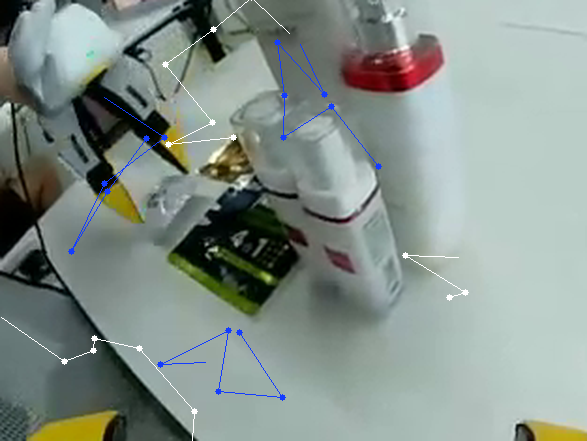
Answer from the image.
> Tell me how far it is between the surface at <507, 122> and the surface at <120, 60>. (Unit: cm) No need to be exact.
About 34 centimetres.
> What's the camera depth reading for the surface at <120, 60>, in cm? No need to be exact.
About 30 centimetres.
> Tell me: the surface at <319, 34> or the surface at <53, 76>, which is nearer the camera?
The surface at <319, 34>.
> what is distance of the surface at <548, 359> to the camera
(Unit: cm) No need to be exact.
About 16 centimetres.
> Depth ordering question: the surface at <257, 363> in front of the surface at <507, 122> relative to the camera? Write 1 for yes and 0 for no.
1
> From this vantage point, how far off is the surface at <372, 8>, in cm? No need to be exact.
About 14 centimetres.
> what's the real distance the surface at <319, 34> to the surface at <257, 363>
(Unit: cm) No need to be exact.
About 18 centimetres.
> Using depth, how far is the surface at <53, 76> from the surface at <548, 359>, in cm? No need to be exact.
About 35 centimetres.
